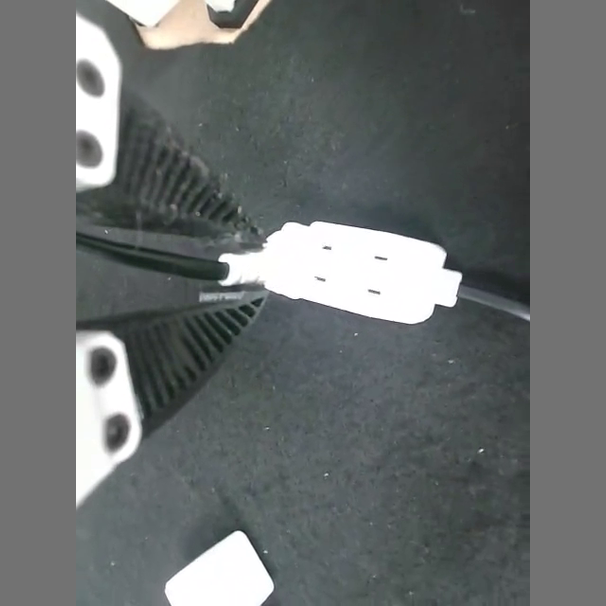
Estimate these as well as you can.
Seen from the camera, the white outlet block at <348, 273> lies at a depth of 14 centimetres.
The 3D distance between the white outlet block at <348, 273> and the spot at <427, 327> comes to 4 centimetres.
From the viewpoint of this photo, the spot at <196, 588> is 19 centimetres away.
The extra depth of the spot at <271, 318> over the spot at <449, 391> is 3 centimetres.
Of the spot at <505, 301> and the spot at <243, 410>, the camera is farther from the spot at <243, 410>.
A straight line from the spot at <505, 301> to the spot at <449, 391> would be 4 centimetres long.
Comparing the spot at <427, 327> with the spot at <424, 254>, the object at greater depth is the spot at <427, 327>.
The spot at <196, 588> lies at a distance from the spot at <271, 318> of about 13 centimetres.
